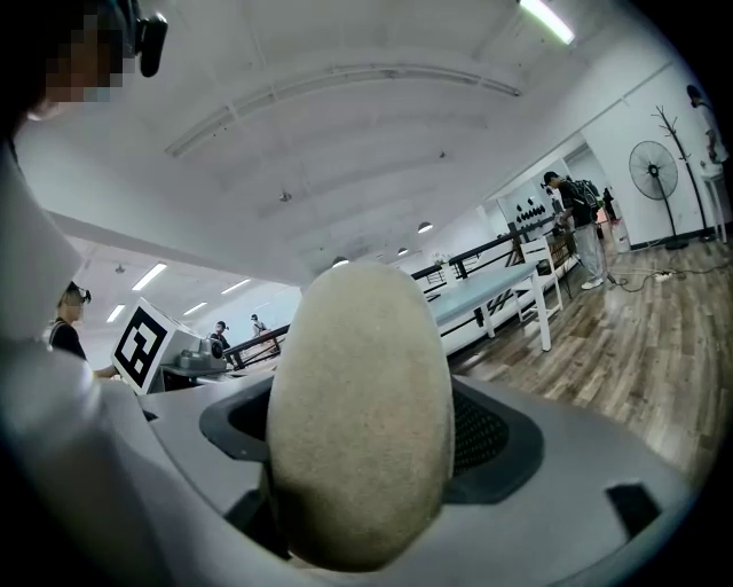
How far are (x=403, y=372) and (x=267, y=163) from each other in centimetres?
331.1

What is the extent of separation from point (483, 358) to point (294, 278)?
4.822 meters

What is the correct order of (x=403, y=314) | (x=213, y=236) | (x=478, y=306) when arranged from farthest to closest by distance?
(x=213, y=236) → (x=478, y=306) → (x=403, y=314)

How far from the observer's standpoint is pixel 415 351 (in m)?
0.085

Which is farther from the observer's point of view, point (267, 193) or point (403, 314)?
point (267, 193)

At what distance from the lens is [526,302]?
1795 mm

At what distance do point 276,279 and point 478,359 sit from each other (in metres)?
4.361

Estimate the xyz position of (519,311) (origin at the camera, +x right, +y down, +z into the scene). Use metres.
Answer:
(1.820, 0.278, 1.665)

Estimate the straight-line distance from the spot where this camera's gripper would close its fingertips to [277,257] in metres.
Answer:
4.425

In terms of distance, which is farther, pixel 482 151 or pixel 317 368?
pixel 482 151

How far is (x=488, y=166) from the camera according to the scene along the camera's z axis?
3206 mm

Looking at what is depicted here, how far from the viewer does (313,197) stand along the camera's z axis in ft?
11.195

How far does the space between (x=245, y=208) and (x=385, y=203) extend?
339.5 centimetres

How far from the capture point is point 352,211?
4355 mm

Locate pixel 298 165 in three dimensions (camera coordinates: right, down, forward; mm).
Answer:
(-1185, -2114, 2510)

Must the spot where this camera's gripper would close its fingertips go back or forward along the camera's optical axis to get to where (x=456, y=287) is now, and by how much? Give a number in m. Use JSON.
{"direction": "forward", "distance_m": 1.377}

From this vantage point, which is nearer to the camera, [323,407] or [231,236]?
[323,407]

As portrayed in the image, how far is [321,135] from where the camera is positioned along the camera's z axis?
85.06 inches

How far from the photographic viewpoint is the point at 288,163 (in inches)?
92.99

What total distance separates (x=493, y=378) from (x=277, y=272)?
14.593 ft

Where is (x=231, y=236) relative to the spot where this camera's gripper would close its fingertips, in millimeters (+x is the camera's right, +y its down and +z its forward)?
(-2182, -885, 2221)

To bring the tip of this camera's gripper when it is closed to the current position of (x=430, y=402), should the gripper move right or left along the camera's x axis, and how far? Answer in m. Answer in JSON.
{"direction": "right", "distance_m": 0.038}

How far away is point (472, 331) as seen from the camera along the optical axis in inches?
74.58

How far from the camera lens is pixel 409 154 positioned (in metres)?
3.092

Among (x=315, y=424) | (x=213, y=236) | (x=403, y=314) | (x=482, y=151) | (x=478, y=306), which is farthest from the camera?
(x=482, y=151)

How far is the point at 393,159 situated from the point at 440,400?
4151 mm

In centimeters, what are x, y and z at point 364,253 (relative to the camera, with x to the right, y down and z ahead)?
(-8.6, -132.5, 662.7)
